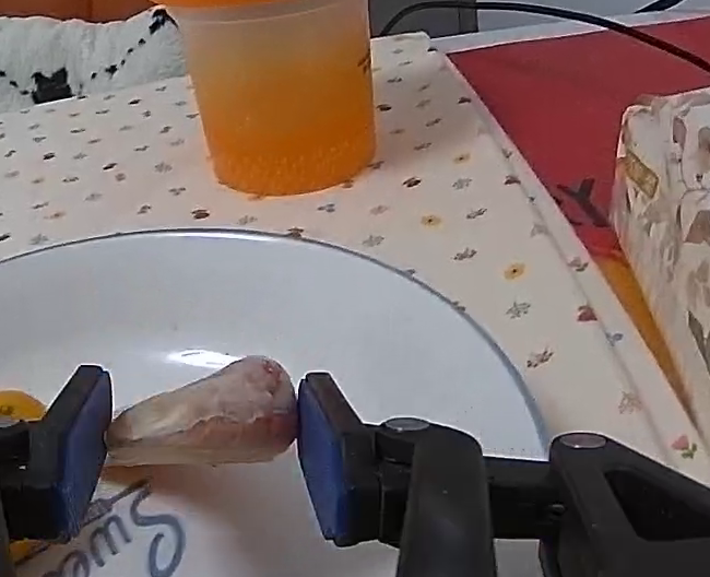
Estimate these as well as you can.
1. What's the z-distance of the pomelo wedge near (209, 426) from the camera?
12.9 cm
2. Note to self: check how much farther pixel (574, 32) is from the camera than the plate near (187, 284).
23.2 cm
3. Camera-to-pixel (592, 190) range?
32.1 cm
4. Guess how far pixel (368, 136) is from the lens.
35.2 cm
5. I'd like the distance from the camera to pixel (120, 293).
24.2 cm
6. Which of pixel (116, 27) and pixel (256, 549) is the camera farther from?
Pixel (116, 27)
